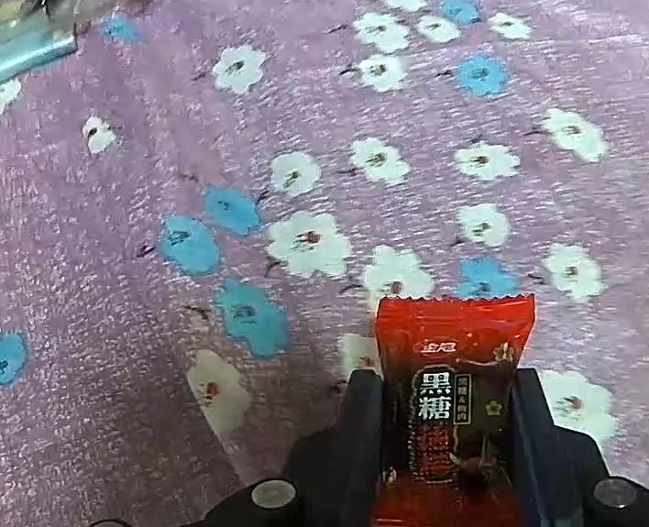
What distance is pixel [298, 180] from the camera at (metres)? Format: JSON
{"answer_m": 0.186}
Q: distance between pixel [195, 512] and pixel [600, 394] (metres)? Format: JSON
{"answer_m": 0.118}
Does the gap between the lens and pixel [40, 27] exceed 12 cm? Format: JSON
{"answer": true}
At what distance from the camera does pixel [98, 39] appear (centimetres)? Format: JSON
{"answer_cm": 23.0}
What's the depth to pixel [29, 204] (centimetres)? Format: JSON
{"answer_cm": 19.0}
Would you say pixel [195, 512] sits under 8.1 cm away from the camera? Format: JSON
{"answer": false}
